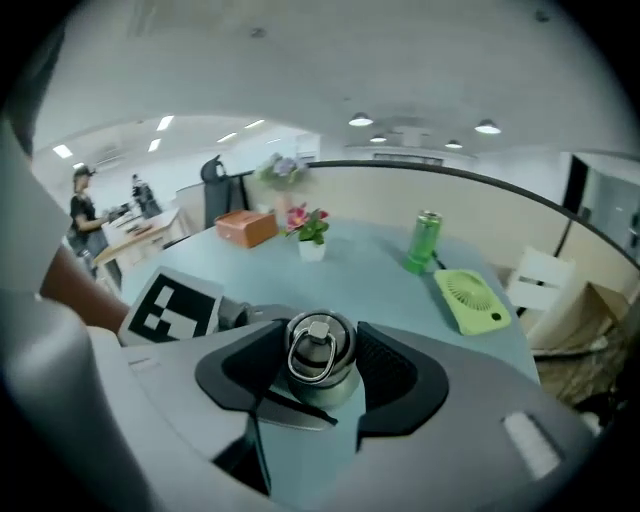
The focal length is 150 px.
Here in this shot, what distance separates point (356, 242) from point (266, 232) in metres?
0.32

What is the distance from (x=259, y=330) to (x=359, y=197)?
644mm

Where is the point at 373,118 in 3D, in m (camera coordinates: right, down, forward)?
(1.961, -5.003, 4.466)

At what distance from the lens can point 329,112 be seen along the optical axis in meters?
3.50

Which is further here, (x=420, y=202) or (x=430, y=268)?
(x=420, y=202)

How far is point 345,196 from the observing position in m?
0.65

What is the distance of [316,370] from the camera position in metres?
0.08

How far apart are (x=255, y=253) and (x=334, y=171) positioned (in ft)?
1.56

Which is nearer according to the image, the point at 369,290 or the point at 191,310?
the point at 191,310

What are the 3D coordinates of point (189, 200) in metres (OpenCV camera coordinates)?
(-1.567, -0.592, 1.402)

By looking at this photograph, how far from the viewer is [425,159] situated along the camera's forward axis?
16.103 feet

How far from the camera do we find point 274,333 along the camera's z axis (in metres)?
0.08

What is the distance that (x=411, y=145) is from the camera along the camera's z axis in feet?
15.74

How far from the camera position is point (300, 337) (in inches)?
3.35

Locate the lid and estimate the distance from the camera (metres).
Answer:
(318, 350), 0.082 metres

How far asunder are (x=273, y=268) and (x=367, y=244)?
0.981 ft

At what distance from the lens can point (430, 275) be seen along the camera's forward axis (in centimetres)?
32.8

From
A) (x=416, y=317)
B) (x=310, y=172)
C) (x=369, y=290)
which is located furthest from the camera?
(x=310, y=172)
